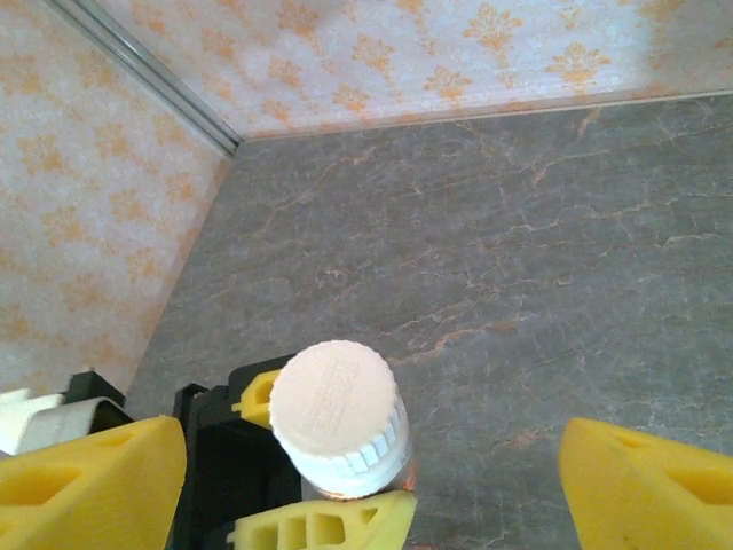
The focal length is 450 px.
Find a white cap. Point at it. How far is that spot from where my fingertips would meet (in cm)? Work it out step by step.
Where the fingertips would meet: at (372, 439), depth ≈ 9.3 cm
White cap: at (337, 409), depth ≈ 13.7 cm
Ahead = object depth - fingertip depth = 13.7 - 9.3 = 4.4 cm
Right of the fingertips ≈ -1.1 cm
Down from the fingertips ≈ 0.7 cm
Distance = sqrt(ahead^2 + right^2 + down^2) = sqrt(4.4^2 + (-1.1)^2 + 0.7^2) = 4.6 cm
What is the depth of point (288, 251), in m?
0.597
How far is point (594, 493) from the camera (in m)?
0.080
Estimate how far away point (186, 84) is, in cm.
70.1
